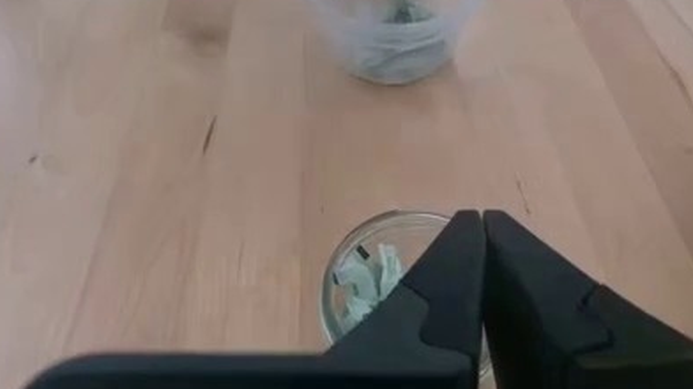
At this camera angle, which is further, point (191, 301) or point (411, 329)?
point (191, 301)

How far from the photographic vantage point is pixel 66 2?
40.0 cm

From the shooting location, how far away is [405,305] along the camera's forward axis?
71mm

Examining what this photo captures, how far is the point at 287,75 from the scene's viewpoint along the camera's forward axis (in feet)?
1.140

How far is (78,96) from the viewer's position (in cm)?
34.3

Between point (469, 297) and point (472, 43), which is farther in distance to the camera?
point (472, 43)

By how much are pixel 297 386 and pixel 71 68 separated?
0.370 metres

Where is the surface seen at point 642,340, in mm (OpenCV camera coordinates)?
(32, 16, 59)

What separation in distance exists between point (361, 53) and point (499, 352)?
26.0 centimetres

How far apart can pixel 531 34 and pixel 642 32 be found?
79 mm

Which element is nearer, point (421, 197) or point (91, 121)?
point (421, 197)

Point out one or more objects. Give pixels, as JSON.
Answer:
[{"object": "clear shallow cup", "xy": [388, 0]}]

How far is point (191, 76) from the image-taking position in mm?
349

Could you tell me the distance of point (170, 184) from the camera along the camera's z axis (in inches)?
11.80

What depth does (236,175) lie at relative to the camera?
0.990ft

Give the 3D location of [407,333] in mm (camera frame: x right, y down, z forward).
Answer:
(7, 15, 64)

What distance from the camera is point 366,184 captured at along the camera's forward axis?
29.3 centimetres

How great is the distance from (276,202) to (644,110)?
0.217 meters
